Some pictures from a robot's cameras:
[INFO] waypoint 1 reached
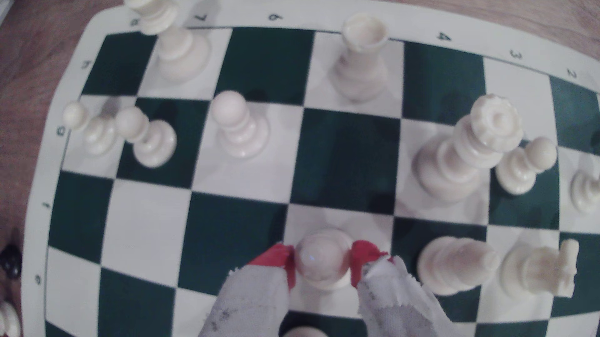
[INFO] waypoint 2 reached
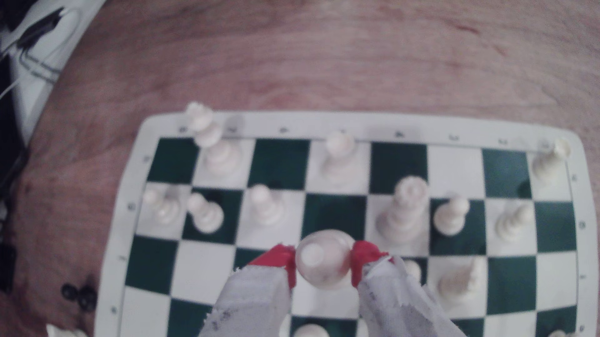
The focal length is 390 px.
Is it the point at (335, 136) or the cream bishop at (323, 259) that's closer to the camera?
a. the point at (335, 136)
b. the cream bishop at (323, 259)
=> b.
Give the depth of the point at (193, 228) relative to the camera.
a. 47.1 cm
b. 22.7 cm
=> b.
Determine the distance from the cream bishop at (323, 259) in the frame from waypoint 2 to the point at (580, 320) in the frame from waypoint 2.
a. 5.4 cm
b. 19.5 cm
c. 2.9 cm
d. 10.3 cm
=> b.
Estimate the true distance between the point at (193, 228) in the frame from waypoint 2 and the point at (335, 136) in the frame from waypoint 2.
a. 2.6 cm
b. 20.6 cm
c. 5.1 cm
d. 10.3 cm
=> d.
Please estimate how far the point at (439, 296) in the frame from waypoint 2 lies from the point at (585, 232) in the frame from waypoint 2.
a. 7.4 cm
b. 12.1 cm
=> b.
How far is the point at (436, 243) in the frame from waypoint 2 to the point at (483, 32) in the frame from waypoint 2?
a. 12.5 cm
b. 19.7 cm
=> b.
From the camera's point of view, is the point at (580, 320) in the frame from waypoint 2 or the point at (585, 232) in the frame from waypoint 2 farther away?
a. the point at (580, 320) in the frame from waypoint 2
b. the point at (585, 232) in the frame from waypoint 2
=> b.
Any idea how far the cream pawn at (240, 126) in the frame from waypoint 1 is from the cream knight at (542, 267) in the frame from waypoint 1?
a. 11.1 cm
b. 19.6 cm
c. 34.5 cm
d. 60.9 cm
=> a.
